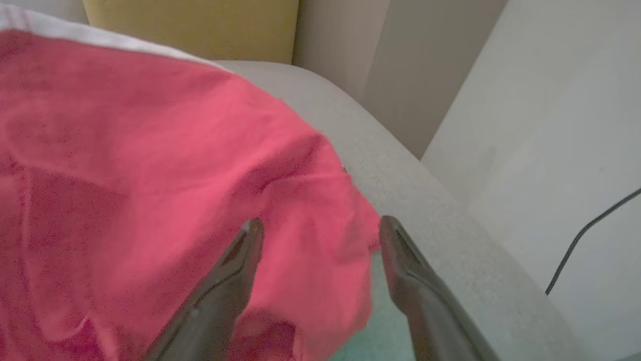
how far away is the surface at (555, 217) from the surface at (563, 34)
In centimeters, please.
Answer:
28.9cm
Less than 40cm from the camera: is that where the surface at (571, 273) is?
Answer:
Nope
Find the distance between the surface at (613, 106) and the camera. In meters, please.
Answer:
It's roughly 0.394m from the lens.
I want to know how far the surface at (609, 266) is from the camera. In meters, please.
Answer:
Looks like 0.431m.
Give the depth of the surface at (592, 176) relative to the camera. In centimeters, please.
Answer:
That's 43.5cm.
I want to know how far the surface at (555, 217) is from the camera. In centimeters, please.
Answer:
Approximately 49.0cm.
